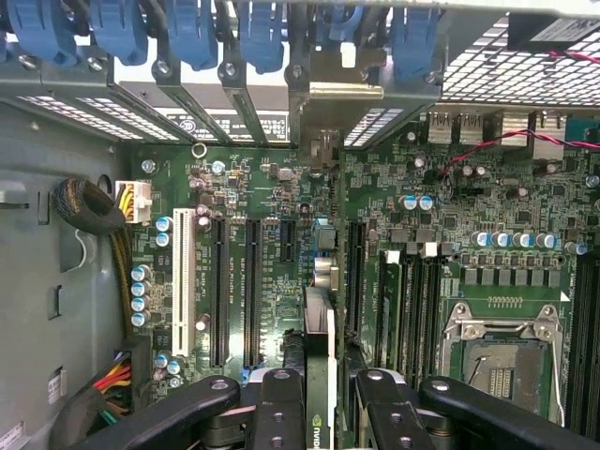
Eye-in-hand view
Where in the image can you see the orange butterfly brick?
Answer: This image doesn't seem to have an orange butterfly brick in it.
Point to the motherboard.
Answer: [450, 205]
